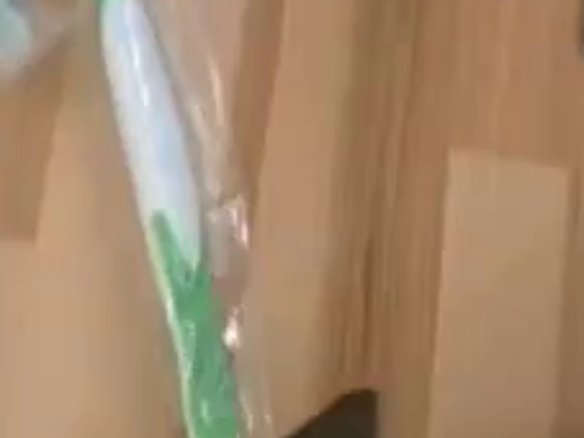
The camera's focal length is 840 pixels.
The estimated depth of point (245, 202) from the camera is 19.3 cm.
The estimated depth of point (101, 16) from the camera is 19.6 cm.
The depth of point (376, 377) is 18.9 cm.
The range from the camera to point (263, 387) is 18.5 cm.
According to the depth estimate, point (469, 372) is 19.3 cm from the camera.
